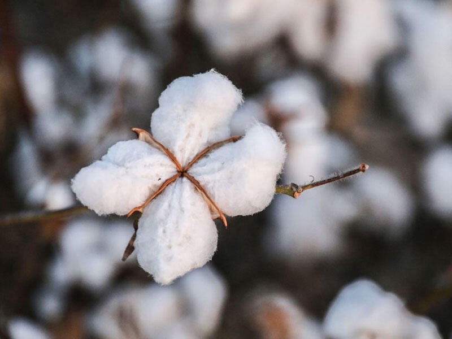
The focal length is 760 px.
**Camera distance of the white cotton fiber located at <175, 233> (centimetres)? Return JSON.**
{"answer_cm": 29.1}

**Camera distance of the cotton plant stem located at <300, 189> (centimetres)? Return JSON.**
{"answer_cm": 29.1}

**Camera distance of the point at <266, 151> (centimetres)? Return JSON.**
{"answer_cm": 29.2}

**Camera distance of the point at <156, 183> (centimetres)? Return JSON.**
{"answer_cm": 30.0}

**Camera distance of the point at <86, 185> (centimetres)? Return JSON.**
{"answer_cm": 29.1}

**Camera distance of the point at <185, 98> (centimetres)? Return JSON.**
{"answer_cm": 30.4}

